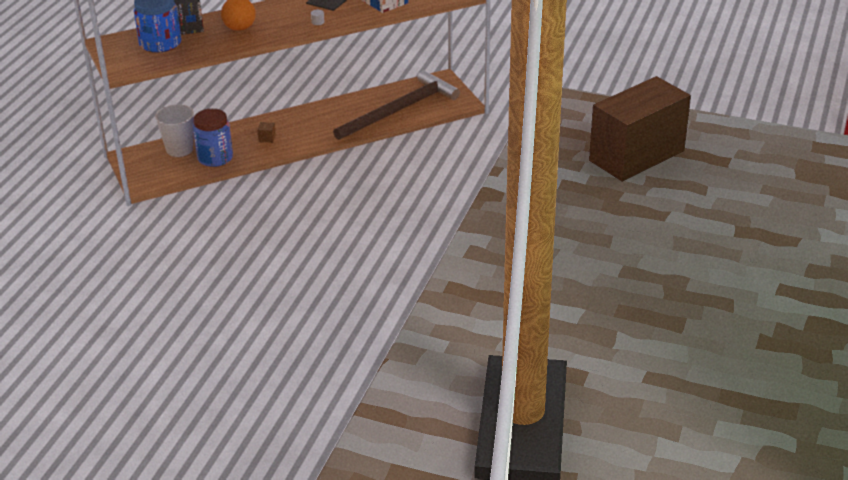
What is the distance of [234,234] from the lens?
257.9cm

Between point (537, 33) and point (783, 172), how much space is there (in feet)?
1.68

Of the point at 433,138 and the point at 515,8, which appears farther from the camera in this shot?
the point at 433,138

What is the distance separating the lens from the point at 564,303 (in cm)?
97.3

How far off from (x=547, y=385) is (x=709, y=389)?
0.11m

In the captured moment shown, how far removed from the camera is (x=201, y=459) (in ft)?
6.94

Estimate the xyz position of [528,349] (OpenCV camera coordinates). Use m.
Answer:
(0.064, 0.067, 0.817)

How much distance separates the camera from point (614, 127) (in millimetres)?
1073

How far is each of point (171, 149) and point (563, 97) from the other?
66.51 inches

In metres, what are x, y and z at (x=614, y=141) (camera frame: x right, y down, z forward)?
(0.154, -0.079, 1.080)

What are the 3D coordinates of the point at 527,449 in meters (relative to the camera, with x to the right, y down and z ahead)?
(0.065, 0.131, 0.839)

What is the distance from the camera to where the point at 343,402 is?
2210 millimetres

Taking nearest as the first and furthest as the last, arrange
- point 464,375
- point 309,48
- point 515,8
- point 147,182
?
point 515,8
point 464,375
point 147,182
point 309,48

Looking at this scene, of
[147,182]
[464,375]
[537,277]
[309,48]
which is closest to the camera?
[537,277]

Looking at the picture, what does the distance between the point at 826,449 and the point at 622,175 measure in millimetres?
314

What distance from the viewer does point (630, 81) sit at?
3004 mm

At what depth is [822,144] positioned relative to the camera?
1.13 m

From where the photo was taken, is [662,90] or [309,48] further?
[309,48]

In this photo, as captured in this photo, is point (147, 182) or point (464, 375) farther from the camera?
point (147, 182)

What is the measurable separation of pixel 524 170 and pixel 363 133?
7.215 feet

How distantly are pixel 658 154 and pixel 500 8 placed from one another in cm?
223.9

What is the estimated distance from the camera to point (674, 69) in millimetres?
3043

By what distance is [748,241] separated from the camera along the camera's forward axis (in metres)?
1.03
